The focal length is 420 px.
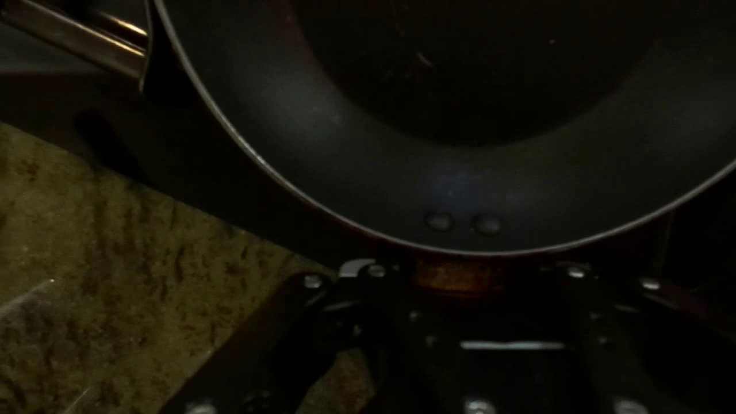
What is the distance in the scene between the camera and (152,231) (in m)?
0.256

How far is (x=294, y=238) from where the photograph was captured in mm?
248

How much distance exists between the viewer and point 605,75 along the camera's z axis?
0.157 m

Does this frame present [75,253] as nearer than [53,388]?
Yes

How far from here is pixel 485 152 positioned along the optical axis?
0.166m

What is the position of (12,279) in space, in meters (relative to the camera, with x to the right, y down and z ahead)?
(-0.230, 0.045, 0.271)

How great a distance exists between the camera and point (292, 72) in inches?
6.01

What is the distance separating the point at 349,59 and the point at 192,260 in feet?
0.554

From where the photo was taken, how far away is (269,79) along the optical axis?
146mm

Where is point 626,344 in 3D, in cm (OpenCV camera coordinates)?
(5.4, 2.8, 8.8)

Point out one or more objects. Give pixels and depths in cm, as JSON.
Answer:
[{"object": "brownish handle stub", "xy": [460, 275], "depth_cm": 14.4}]

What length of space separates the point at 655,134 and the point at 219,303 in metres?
0.246

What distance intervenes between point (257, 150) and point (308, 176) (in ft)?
0.061

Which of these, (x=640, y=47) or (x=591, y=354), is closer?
(x=591, y=354)

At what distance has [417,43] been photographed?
6.17 inches

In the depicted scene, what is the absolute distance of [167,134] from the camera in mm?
231

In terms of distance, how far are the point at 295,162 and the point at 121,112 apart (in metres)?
0.146

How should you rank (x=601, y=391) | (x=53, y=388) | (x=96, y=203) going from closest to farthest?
(x=601, y=391)
(x=96, y=203)
(x=53, y=388)
